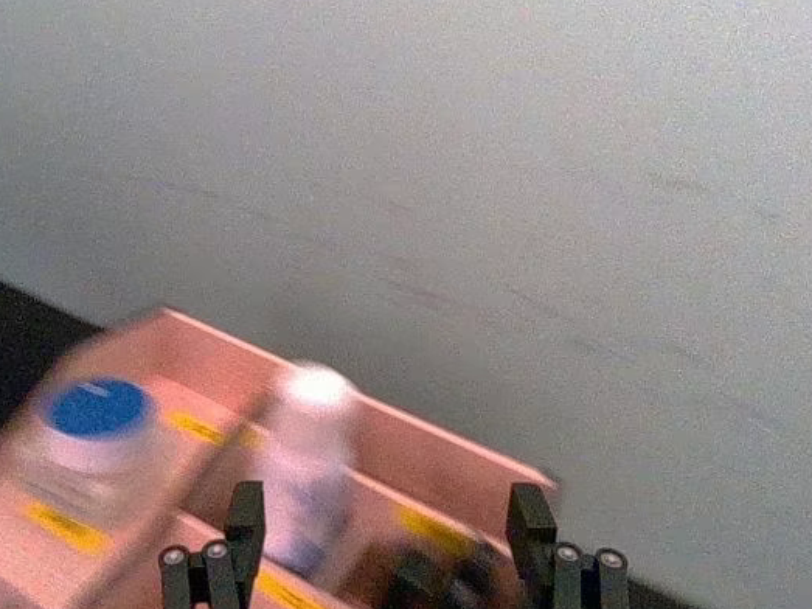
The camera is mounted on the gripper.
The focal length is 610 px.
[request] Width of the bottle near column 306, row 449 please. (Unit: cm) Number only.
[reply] 4.3
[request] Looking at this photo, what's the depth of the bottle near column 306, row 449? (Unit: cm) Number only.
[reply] 26.9
